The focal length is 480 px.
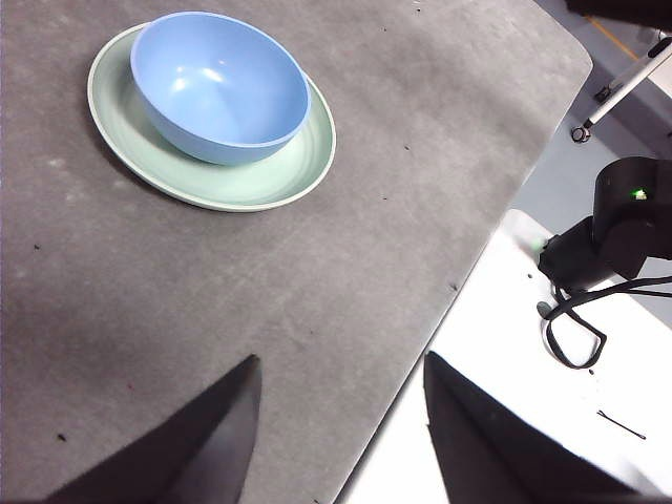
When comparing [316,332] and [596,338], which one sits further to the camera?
[596,338]

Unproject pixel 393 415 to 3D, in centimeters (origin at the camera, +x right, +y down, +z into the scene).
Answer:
(3.7, 12.1, 35.5)

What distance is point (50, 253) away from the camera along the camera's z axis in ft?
1.02

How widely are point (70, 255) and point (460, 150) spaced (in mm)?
401

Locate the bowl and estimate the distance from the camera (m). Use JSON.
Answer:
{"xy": [218, 86], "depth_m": 0.421}

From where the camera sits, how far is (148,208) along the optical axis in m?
0.35

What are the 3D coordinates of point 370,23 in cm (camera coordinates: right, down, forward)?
(3.2, -27.9, 58.3)

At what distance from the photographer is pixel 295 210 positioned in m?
0.41

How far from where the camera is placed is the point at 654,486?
424mm

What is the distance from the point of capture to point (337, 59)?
525 mm

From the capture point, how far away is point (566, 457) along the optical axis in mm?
75

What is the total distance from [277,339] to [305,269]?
0.07 metres

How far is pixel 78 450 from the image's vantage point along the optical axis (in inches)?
10.56

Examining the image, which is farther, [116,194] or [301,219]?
[301,219]

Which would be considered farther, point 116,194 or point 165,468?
point 116,194

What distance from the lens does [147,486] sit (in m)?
0.07

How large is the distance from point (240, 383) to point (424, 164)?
0.43 metres

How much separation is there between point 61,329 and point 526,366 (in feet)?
1.20
